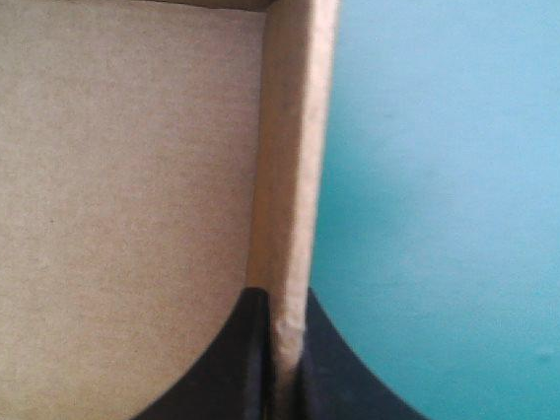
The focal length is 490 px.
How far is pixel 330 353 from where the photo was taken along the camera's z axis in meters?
0.089

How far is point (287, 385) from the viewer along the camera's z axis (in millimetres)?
94

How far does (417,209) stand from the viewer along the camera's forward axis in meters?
0.180

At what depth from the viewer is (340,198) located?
181 millimetres

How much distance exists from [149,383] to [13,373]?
0.053 meters

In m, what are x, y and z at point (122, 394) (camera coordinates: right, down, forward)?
(-0.061, 0.071, 0.192)

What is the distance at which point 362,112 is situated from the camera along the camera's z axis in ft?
0.565

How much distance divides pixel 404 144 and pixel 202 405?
0.128m

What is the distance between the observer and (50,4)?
0.532 feet

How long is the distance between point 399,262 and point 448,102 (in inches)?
2.39

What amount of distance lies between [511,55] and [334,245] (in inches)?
3.51

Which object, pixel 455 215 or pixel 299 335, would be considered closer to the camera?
pixel 299 335

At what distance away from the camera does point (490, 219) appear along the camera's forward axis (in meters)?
0.179

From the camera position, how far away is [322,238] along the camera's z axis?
186 millimetres

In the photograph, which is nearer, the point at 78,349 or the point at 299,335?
the point at 299,335

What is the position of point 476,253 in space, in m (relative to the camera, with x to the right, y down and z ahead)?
(0.072, 0.016, 0.183)

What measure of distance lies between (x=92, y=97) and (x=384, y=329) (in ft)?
0.453

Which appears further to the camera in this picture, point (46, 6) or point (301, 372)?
point (46, 6)

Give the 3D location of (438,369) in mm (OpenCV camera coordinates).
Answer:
(62, 62, 195)

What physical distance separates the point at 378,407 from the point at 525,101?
0.136m

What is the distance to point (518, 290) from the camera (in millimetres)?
185
